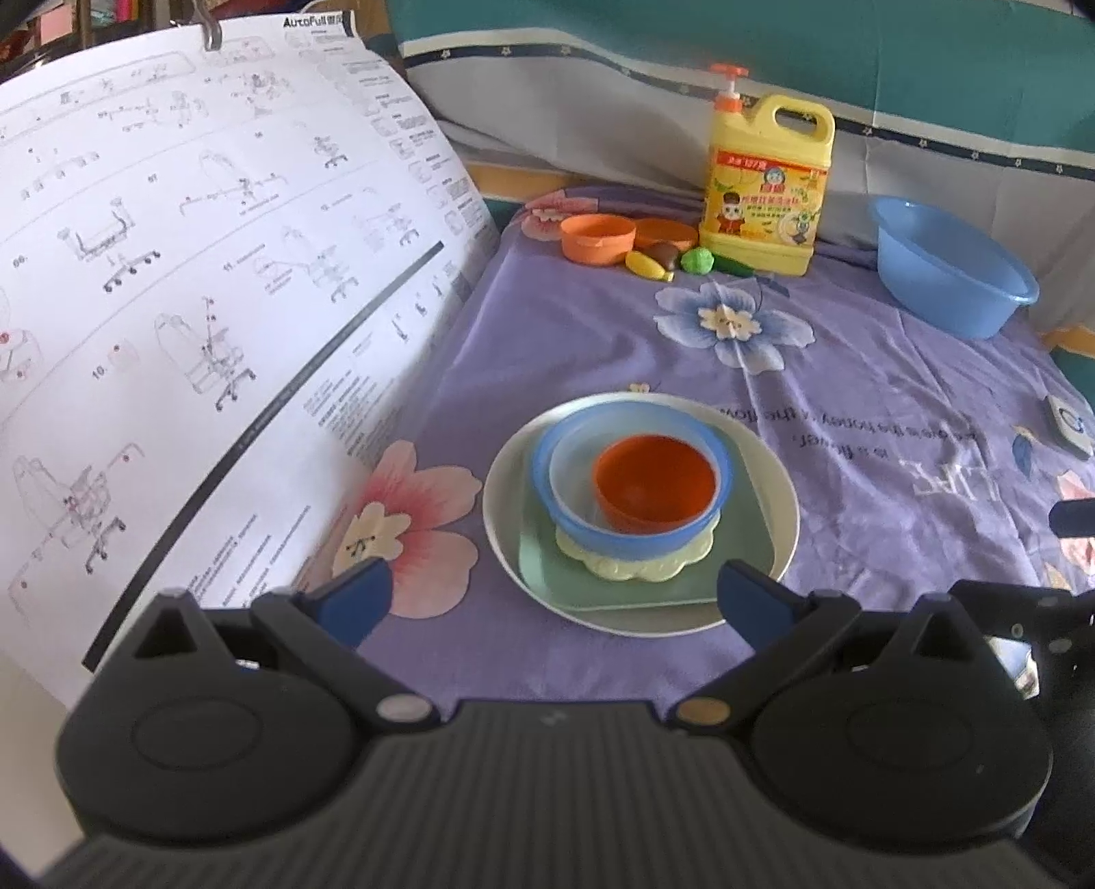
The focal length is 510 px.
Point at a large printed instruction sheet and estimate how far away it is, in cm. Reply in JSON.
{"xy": [206, 274], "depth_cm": 30.0}
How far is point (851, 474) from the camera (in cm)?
32.0
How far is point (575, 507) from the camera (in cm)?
25.5
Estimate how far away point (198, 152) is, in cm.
31.0
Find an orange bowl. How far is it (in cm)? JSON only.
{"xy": [654, 483], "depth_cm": 27.4}
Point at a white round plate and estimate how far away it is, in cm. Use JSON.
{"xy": [777, 493], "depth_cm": 28.8}
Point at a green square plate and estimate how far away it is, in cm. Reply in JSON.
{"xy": [548, 568], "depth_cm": 27.0}
